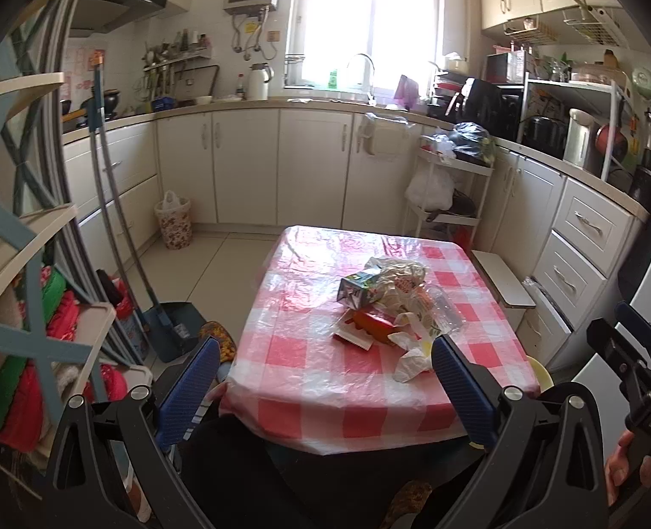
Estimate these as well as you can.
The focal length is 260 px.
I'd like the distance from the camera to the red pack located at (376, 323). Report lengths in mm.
391

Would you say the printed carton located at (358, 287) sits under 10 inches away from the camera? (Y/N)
N.

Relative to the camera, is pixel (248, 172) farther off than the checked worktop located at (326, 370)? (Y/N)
Y.

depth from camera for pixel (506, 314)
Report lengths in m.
0.800

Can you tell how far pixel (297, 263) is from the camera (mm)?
565

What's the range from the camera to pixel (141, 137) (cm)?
103.1

